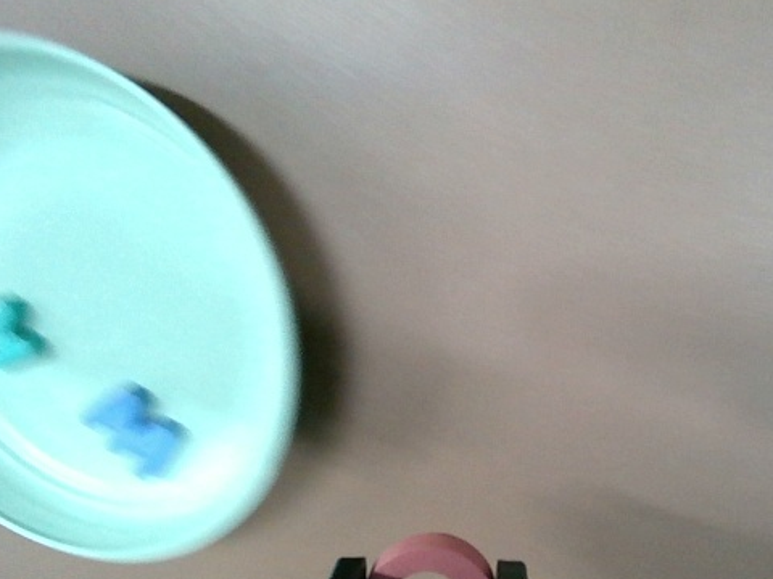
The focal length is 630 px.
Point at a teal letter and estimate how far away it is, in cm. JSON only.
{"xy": [2, 332], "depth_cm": 25.6}
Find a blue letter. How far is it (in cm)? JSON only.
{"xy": [137, 428], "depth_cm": 25.9}
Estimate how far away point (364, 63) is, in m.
0.21
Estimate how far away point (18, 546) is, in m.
0.31
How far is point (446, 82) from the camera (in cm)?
20.5
